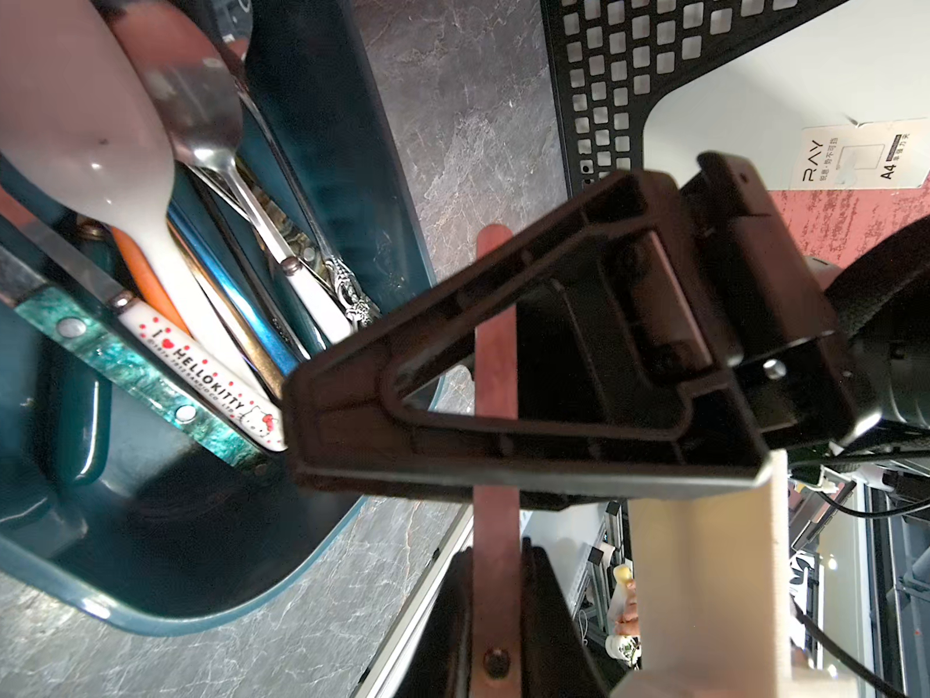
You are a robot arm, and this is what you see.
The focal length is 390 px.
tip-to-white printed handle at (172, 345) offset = 0.125m left; 0.021m up; 0.072m forward.
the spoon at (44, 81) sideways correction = 0.120m left.
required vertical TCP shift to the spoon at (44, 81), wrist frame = 0.100m up.
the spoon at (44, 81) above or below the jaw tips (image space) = Above.
